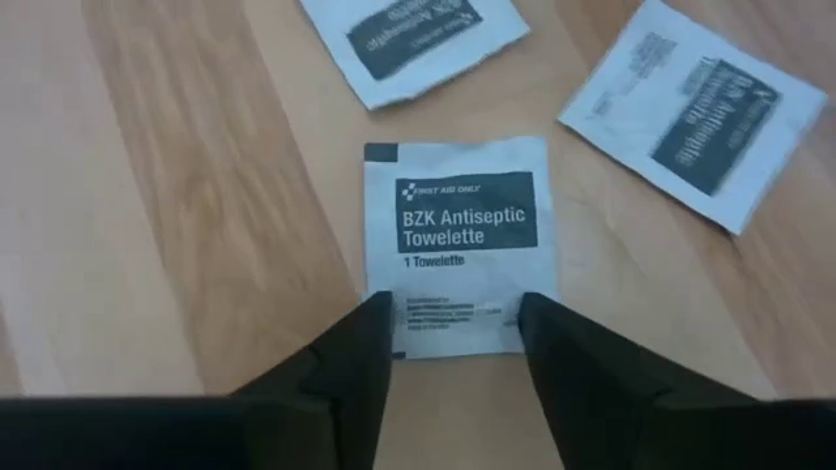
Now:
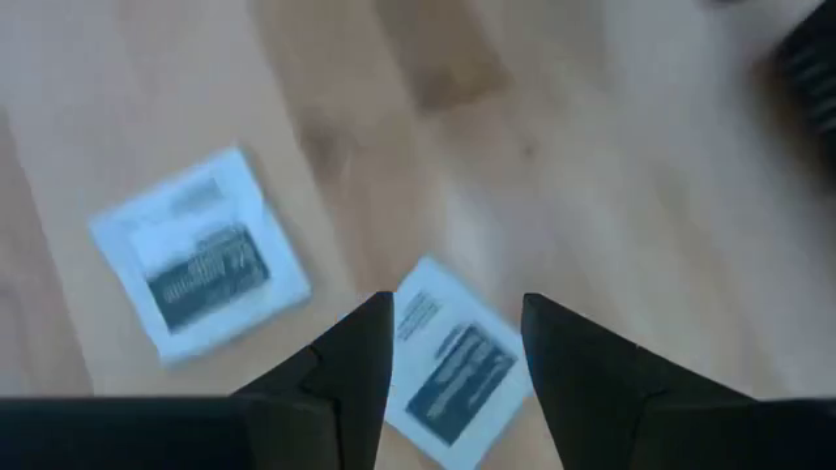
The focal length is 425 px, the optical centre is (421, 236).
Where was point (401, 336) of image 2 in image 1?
[639, 74]
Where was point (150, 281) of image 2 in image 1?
[348, 31]
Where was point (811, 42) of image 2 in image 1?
out of view
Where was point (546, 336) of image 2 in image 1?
on the gripper
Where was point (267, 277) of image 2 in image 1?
[477, 19]
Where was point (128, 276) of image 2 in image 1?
[324, 29]
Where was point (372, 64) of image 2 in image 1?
out of view
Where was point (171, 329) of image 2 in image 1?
[376, 76]
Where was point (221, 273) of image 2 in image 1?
[426, 17]
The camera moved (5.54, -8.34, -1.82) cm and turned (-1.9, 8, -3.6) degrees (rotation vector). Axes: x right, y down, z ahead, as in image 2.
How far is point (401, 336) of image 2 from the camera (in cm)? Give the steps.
Match in image 1: (639, 74)
Lens distortion: small
With the camera's turn undone = (639, 74) rotated by (1.9, -8, 3.6) degrees = (580, 80)
Shift in y = 80 - 336 = -256 px
Pixels from centre = 80 - 236 = -156 px
Depth = (focal length · move down - pixels from centre · move ahead) / shift = (425 · (-8.34) - (-156) · (-1.82)) / (-256) = (-3544.5 - 283.92) / (-256) = -3828.42 / (-256) = 15.0 cm
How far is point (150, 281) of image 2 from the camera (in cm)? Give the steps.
Match in image 1: (348, 31)
Lens distortion: small
With the camera's turn undone = (348, 31) rotated by (1.9, -8, 3.6) degrees = (298, 0)
Shift in y = 0 - 281 = -281 px
Pixels from centre = 0 - 236 = -236 px
Depth = (focal length · move down - pixels from centre · move ahead) / shift = (425 · (-8.34) - (-236) · (-1.82)) / (-281) = (-3544.5 - 429.52) / (-281) = -3974.02 / (-281) = 14.1 cm
